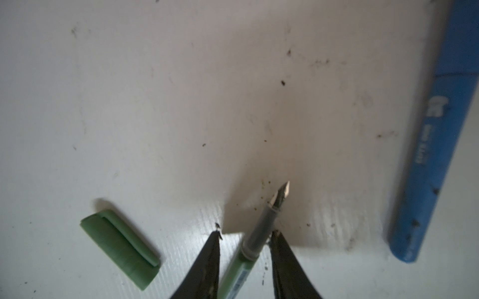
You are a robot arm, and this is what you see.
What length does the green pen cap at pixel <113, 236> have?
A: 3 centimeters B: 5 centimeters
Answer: B
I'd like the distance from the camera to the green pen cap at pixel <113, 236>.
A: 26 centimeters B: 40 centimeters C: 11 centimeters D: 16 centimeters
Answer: C
